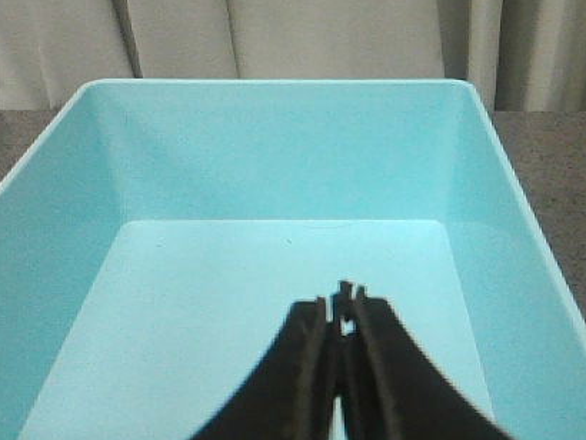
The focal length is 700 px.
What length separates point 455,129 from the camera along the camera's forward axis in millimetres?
435

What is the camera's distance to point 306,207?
0.478m

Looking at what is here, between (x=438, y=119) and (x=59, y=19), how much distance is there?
34.7cm

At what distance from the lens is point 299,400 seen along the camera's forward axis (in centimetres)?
8.5

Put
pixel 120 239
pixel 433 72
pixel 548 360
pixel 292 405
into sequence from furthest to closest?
pixel 433 72 > pixel 120 239 > pixel 548 360 > pixel 292 405

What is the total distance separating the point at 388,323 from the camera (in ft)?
0.360

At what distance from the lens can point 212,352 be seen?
1.249 feet

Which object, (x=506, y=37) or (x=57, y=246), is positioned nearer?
(x=57, y=246)

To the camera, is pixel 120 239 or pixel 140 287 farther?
pixel 120 239

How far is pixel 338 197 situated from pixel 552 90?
0.287 meters

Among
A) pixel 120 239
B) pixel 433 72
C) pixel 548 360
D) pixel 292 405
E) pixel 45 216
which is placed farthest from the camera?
pixel 433 72

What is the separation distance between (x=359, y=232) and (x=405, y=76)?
0.207 meters

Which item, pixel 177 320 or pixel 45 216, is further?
pixel 177 320

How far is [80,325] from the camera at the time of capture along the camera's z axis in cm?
40.3

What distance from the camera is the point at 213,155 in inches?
18.15

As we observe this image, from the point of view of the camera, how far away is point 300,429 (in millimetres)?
78

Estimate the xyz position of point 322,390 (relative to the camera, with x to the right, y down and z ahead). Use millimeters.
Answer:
(4, 24, 102)

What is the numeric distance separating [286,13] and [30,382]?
0.373m

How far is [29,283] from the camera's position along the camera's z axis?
353mm

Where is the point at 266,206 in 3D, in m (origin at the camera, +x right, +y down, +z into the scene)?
(-0.018, -0.009, 0.480)

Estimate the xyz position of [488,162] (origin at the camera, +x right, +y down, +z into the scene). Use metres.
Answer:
(0.102, -0.030, 0.360)

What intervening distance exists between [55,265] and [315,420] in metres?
0.318

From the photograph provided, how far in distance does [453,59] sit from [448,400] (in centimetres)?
57.7
